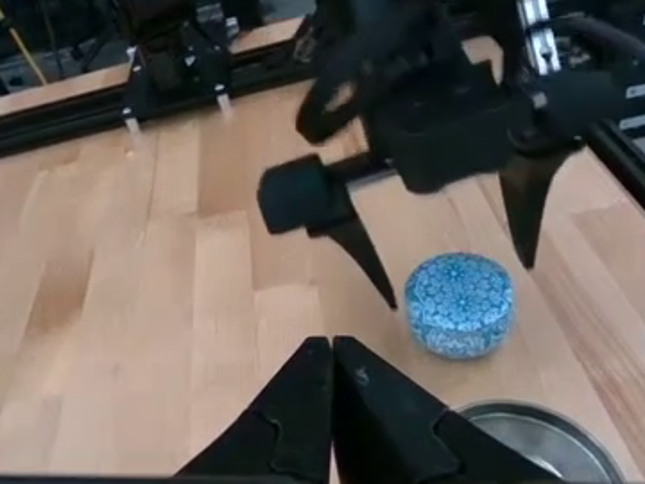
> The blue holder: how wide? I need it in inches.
2.3
